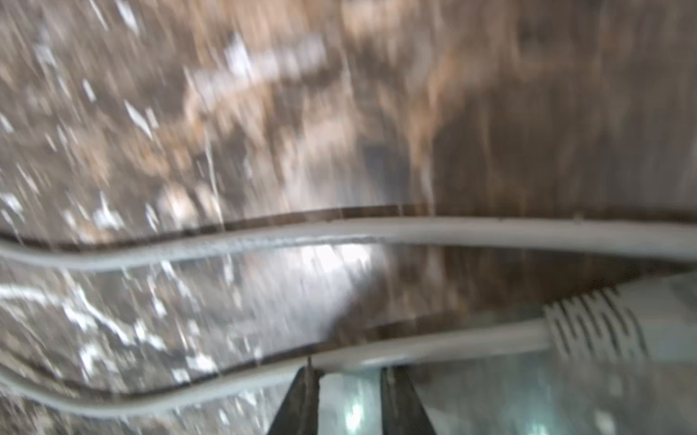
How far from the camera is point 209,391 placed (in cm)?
13.3

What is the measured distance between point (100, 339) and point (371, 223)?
0.462 ft

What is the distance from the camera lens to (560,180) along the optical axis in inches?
2.59

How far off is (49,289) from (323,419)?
0.135 meters

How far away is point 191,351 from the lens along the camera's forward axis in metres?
0.128

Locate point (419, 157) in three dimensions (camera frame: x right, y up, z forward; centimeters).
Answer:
(1.6, 1.3, 7.4)

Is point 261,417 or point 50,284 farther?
point 50,284

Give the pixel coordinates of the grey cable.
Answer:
(440, 344)

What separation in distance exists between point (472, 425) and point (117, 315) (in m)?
0.137

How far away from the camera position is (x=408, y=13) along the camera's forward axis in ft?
0.211

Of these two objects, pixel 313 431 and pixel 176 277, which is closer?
pixel 313 431

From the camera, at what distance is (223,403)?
0.132 metres

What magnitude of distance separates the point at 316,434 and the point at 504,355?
5.1 cm

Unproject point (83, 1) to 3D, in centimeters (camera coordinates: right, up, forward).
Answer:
(-7.5, 5.8, 8.9)

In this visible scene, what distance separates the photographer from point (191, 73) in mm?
86

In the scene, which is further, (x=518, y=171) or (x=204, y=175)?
(x=204, y=175)

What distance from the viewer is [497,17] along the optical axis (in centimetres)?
6.0

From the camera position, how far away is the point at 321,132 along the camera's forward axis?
0.080 meters
